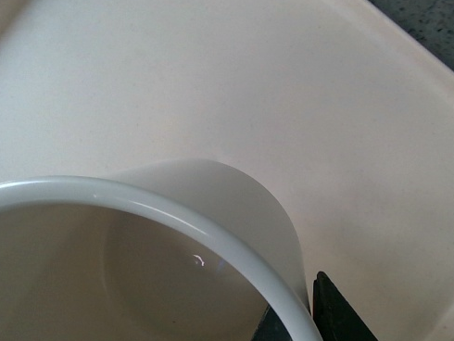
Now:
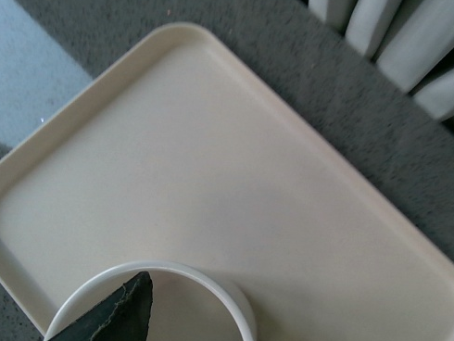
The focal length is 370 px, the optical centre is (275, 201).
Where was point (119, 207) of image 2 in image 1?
[89, 106]
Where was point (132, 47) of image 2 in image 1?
out of view
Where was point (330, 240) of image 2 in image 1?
[361, 121]
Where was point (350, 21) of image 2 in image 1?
out of view
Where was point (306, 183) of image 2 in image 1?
[324, 49]
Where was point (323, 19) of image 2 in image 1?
out of view
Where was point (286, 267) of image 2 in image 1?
[308, 160]
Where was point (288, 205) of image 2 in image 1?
[303, 80]
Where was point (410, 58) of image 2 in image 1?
out of view
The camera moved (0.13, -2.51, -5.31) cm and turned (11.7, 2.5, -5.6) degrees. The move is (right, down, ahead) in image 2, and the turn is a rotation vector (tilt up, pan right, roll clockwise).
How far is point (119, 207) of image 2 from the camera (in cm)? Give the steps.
Same point in image 1: (89, 106)
Lens distortion: small
With the camera's turn undone = (89, 106) rotated by (-11.7, -2.5, 5.6) degrees = (82, 164)
Parallax in y = 164 - 207 = -43 px
Pixels from centre = 164 - 201 = -37 px
Depth = (focal length × move down - pixels from centre × move ahead) / parallax = (370 × (-2.51) - (-37) × (-5.31)) / (-43) = (-928.7 - 196.47) / (-43) = -1125.17 / (-43) = 26.2 cm
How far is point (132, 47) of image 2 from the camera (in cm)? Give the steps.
Same point in image 1: out of view, so can't triangulate
Depth by eye ≈ 28.9 cm
